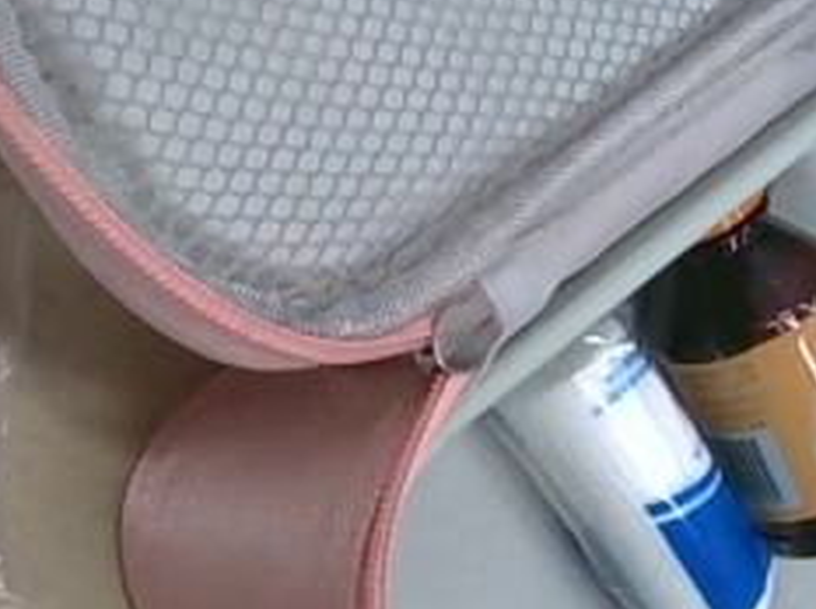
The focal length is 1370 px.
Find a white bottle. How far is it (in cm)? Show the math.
Pixel: (593, 428)
Opposite edges: (583, 544), (710, 456)
Span in pixels = √((710 - 583)² + (544 - 456)²) = 155 px
Actual span ≈ 3.3 cm
Depth = focal length · actual span / span in pixels = 1370 · 3.3 / 155 = 29.2 cm
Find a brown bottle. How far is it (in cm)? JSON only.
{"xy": [775, 369], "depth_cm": 29.5}
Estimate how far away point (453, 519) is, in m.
0.30
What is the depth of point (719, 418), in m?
0.31
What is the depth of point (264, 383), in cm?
23.1
